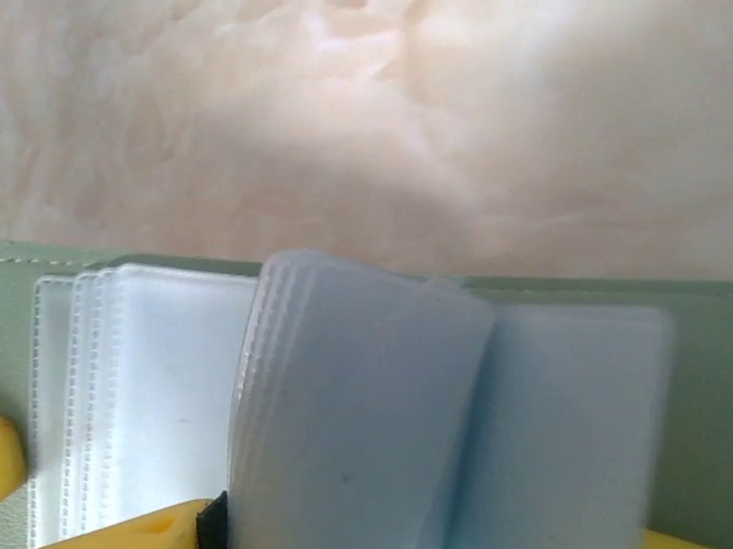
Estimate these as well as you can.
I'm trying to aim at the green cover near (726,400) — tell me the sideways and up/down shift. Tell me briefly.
5.2 cm right and 3.0 cm up in the gripper's frame.
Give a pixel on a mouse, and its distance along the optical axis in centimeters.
I don't see the mouse anywhere in the frame.
